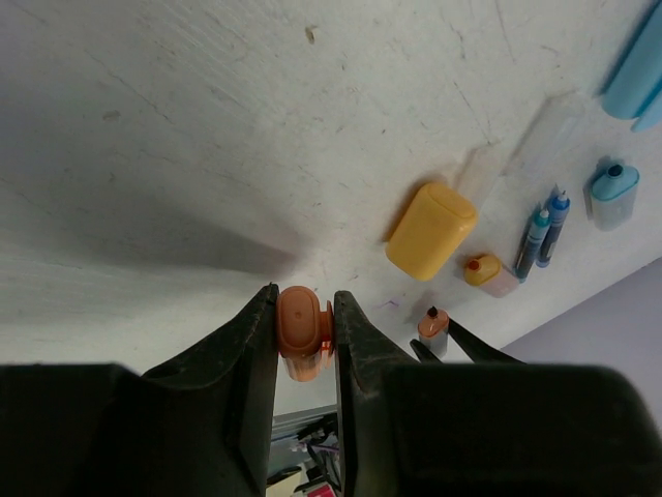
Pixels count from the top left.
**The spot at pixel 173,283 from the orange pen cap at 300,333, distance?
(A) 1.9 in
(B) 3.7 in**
A

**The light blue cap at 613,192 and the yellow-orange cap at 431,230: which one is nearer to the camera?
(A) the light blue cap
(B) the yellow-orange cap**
B

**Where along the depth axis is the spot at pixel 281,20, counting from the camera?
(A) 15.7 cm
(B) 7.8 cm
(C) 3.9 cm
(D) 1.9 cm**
B

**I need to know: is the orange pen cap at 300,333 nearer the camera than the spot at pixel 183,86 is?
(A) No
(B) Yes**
A

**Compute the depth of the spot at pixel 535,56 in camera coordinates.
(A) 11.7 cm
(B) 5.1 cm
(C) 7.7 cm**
A

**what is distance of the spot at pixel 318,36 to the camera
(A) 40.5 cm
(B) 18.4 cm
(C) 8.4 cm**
C

